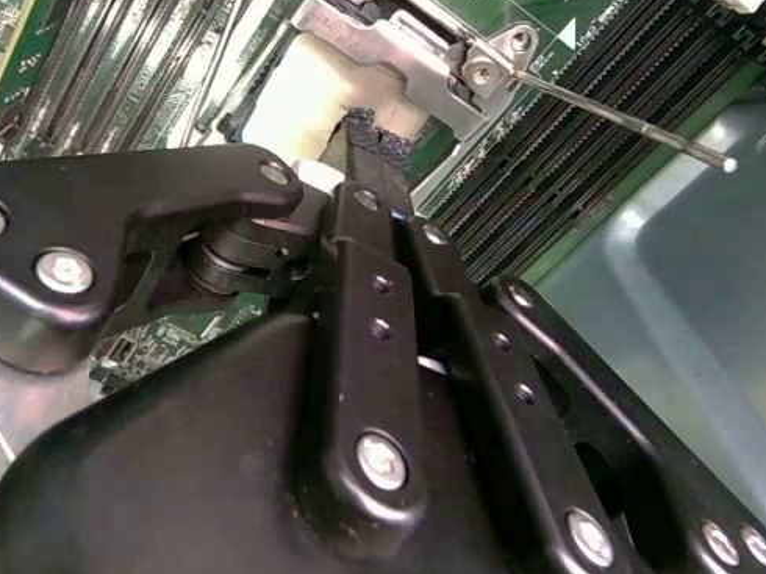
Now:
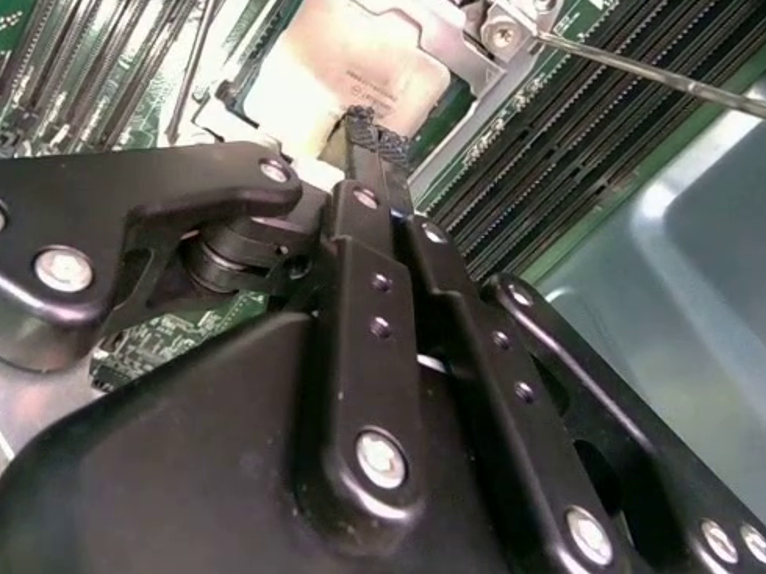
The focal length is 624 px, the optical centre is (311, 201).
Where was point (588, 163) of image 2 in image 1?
[564, 189]
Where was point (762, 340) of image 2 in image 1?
[716, 357]
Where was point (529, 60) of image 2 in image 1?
[507, 95]
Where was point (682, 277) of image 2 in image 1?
[649, 297]
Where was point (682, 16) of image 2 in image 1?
[648, 56]
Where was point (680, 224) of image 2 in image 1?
[651, 247]
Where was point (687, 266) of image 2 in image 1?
[654, 287]
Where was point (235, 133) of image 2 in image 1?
hidden
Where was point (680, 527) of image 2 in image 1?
on the gripper
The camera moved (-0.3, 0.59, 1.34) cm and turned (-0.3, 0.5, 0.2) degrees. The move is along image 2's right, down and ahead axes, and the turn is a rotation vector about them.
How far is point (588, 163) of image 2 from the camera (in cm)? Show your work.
Match in image 1: (564, 189)
Lens distortion: small
With the camera's turn undone = (564, 189) rotated by (0.3, -0.5, -0.2) degrees = (558, 185)
Disparity in x = 558 - 588 = -30 px
Pixels from centre = 558 - 311 = 247 px
Depth = (focal length · move right - pixels from centre · move ahead) / disparity = (624 · (-0.3) - 247 · 1.34) / (-30) = (-187.2 - 330.98) / (-30) = -518.18 / (-30) = 17.3 cm
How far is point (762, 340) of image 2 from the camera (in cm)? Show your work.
Match in image 1: (716, 357)
Lens distortion: small
With the camera's turn undone = (716, 357) rotated by (0.3, -0.5, -0.2) degrees = (708, 351)
Disparity in x = 708 - 762 = -54 px
Pixels from centre = 708 - 311 = 397 px
Depth = (focal length · move right - pixels from centre · move ahead) / disparity = (624 · (-0.3) - 397 · 1.34) / (-54) = (-187.2 - 531.98) / (-54) = -719.18 / (-54) = 13.3 cm
